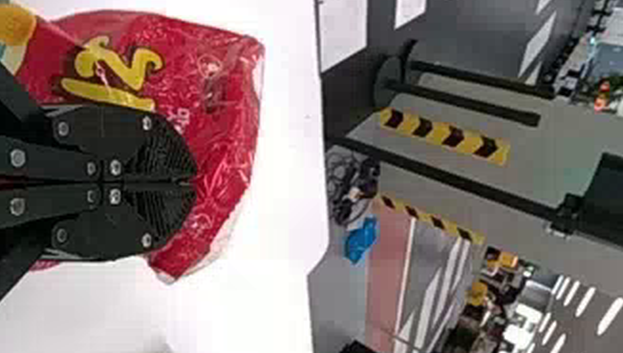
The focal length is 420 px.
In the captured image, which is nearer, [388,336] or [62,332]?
[62,332]

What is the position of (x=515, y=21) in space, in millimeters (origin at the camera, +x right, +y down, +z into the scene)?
(2424, -1846, 4836)

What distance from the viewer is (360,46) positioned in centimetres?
213.0

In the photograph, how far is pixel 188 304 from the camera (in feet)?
1.728

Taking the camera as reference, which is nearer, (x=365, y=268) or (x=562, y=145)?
(x=562, y=145)

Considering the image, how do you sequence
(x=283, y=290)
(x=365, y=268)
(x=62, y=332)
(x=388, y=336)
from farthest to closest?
(x=388, y=336) > (x=365, y=268) > (x=283, y=290) > (x=62, y=332)

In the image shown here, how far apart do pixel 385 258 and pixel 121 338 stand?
3.413 meters

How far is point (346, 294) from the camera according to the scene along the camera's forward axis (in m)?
3.225

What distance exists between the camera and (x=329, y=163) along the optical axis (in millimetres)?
2262

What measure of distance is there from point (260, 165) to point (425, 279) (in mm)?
5302

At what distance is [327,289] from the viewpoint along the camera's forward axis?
2.873 metres

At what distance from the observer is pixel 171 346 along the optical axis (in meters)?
0.527

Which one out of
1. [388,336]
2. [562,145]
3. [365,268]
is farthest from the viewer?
[388,336]

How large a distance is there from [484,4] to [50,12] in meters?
3.968

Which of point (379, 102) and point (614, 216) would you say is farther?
point (379, 102)

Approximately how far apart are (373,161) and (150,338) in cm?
225.9

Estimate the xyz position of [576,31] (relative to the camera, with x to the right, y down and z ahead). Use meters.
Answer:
(7.142, -3.927, 10.870)

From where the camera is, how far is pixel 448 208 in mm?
2582

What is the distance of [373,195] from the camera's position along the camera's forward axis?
2.793m

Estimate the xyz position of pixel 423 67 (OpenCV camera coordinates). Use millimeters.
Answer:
(728, -709, 2674)

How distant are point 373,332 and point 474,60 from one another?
2.958 m

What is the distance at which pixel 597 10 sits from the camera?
1213.5 centimetres

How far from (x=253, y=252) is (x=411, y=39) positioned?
2.356 m
